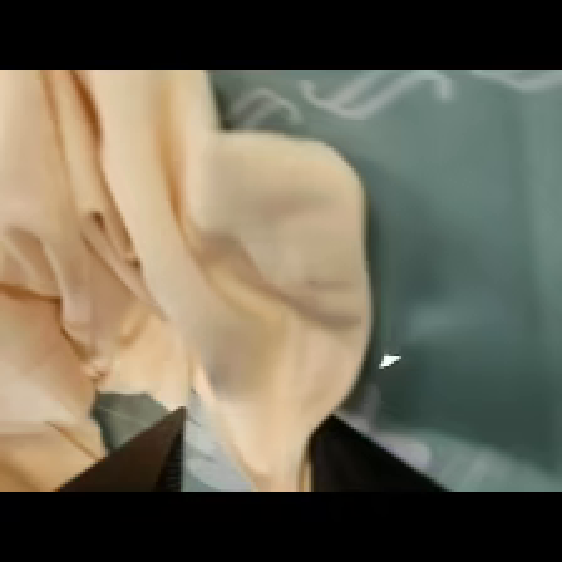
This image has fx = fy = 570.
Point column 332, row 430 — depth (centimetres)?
17
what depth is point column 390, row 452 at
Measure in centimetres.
16
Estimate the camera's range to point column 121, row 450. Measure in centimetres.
15
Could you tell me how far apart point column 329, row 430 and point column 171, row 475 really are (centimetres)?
5
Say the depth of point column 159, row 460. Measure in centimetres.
15
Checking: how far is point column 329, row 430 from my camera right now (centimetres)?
17
